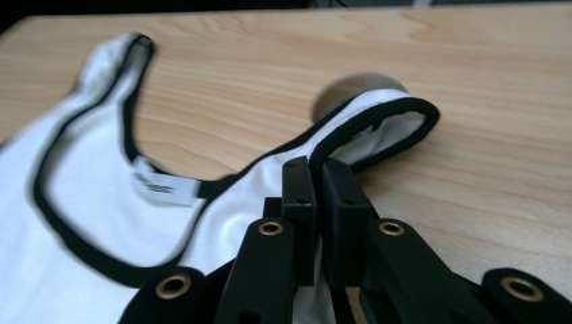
Relative to the camera, is the point at (262,39) farther off than the point at (425,31)?
Answer: Yes
What is the distance between the camera and the point at (119,135), in cm?
Answer: Somewhere near 19.9cm.
distance the point at (31,195) and the point at (119,135)
In cm, please.
Answer: I'd say 6.4cm.
What is the distance between the camera and the point at (240,174), in cm?
Answer: Depth: 14.1cm.
So how far away from us is the point at (464,203) in this picture, in cm?
Answer: The point at (464,203) sits about 11.0cm away.
